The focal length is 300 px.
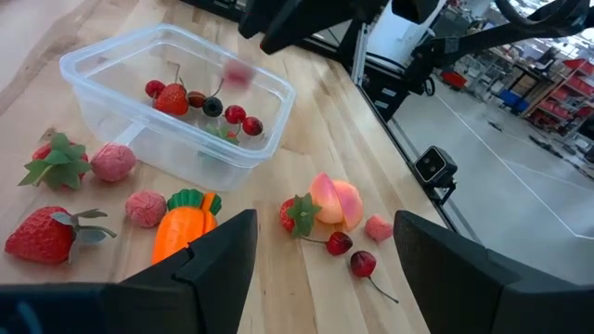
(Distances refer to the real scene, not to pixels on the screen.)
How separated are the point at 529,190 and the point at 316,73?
3377mm

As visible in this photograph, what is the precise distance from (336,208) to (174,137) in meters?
0.153

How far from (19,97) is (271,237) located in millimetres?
250

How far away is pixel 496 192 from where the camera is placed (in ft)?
8.680

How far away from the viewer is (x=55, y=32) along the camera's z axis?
34.5 cm

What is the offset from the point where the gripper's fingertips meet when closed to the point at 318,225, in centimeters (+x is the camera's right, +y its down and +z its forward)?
(0.9, 3.6, 18.6)

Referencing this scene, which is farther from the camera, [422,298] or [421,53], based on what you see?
[421,53]

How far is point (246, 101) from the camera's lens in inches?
16.11

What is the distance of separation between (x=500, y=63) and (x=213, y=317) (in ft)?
17.385

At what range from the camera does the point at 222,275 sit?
71 millimetres

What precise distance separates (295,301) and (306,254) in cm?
4.6

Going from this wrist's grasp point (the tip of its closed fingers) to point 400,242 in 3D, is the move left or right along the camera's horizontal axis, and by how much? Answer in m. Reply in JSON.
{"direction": "right", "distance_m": 0.024}

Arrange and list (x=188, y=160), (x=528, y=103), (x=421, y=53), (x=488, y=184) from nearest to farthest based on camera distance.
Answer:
(x=188, y=160) < (x=421, y=53) < (x=488, y=184) < (x=528, y=103)

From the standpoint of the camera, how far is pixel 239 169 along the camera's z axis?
0.833 ft

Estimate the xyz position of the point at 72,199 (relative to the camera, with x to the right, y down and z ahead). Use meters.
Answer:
(-0.162, 0.022, 0.213)

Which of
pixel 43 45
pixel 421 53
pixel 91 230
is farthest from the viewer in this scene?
pixel 421 53

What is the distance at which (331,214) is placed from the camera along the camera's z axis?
0.284 meters

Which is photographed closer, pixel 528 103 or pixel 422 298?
pixel 422 298

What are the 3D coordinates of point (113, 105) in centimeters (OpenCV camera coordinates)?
(-13.5, -4.7, 21.6)

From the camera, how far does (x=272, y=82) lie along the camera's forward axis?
0.375 m

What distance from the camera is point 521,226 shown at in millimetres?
2385

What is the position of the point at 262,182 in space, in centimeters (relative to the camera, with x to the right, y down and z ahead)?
(-3.8, 1.3, 30.9)

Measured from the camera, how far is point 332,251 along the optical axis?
27.5 centimetres

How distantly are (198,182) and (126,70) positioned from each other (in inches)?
5.56

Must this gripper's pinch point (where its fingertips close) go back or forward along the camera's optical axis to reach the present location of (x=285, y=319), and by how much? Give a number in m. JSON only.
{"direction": "forward", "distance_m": 0.108}

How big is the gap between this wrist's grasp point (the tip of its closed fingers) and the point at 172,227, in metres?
0.123
